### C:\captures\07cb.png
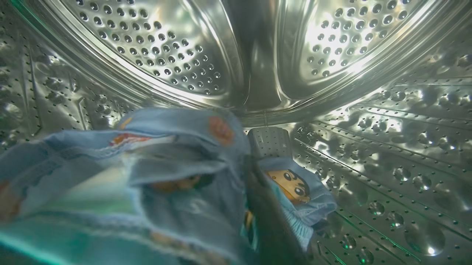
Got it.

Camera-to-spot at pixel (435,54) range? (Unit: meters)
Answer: 0.187 m
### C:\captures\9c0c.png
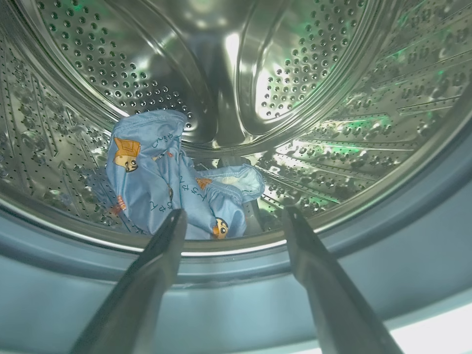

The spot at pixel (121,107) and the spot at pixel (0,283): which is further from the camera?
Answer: the spot at pixel (121,107)
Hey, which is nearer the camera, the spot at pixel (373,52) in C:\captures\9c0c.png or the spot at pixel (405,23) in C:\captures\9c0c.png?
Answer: the spot at pixel (405,23) in C:\captures\9c0c.png
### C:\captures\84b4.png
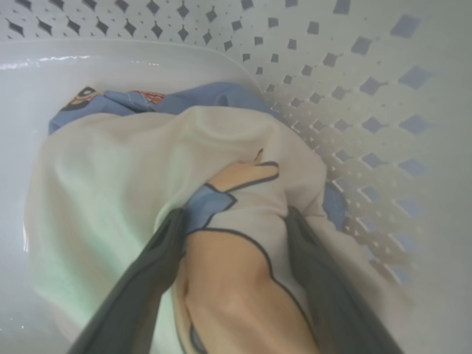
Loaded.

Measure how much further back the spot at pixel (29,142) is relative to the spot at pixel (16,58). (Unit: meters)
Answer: 0.021 m
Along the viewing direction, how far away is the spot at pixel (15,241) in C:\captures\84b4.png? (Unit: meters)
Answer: 0.160 m
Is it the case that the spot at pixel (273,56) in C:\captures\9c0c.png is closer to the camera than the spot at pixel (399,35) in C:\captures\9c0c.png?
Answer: no
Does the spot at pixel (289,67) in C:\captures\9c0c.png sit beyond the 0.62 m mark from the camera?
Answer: no
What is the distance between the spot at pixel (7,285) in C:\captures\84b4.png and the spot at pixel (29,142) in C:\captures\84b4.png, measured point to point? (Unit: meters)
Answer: 0.109 m
